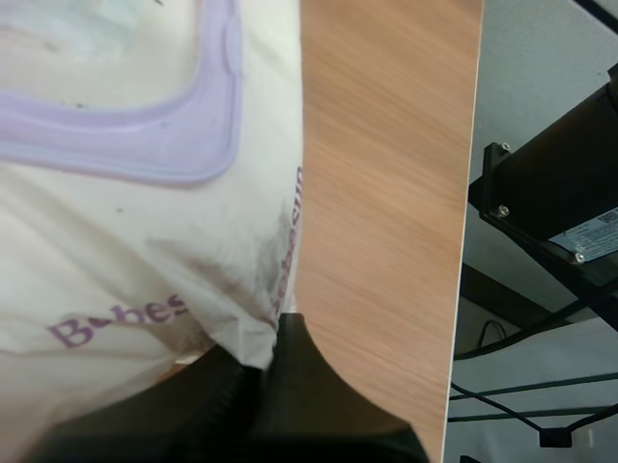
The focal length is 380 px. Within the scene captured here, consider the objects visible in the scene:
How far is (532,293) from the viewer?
129.9cm

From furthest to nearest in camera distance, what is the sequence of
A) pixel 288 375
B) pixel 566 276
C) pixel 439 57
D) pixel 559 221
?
pixel 439 57 > pixel 566 276 > pixel 559 221 > pixel 288 375

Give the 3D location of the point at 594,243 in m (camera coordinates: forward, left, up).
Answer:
(0.259, -0.194, -0.009)

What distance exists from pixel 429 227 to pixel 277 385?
0.570 ft

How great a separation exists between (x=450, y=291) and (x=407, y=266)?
0.097 feet

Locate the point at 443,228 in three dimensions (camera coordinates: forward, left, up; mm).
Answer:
(231, -79, 2)

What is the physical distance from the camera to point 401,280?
0.652 ft

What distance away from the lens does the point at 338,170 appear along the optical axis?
0.714 ft

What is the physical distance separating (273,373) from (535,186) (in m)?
0.24

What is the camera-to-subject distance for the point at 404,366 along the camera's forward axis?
0.18 metres

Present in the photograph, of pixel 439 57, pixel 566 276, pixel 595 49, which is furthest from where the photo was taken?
pixel 595 49

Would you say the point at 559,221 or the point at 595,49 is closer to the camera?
the point at 559,221

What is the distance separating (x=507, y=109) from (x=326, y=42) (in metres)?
0.61

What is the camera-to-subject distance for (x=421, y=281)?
204 mm

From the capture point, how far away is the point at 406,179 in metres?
0.24

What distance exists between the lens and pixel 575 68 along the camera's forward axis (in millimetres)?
658

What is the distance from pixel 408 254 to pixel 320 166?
0.07 m

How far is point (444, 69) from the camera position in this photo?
0.32m

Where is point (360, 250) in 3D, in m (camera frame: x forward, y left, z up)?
(0.197, -0.023, -0.010)

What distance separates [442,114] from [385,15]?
0.365ft

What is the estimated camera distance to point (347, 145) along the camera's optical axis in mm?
230

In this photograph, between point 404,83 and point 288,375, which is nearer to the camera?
point 288,375

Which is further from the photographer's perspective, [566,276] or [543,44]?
[543,44]
